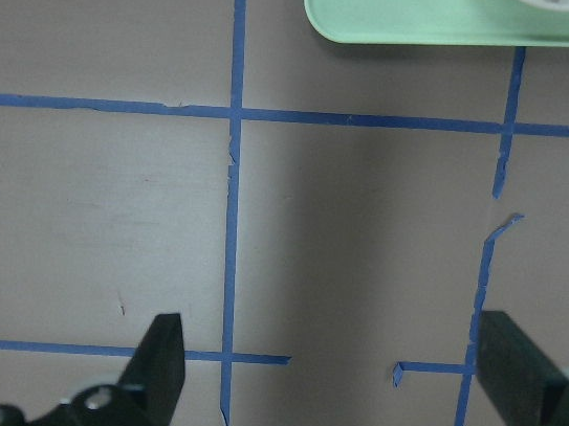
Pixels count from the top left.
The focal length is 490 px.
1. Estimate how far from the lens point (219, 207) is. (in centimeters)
~44.7 cm
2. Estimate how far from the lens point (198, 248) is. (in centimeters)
~45.7 cm
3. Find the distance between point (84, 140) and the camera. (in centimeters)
~43.3 cm
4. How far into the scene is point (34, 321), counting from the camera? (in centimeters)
~47.8 cm
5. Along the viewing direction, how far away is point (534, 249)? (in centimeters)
~45.1 cm
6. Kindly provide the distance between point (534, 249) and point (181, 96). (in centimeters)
~34.9 cm
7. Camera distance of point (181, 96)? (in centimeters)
~42.3 cm
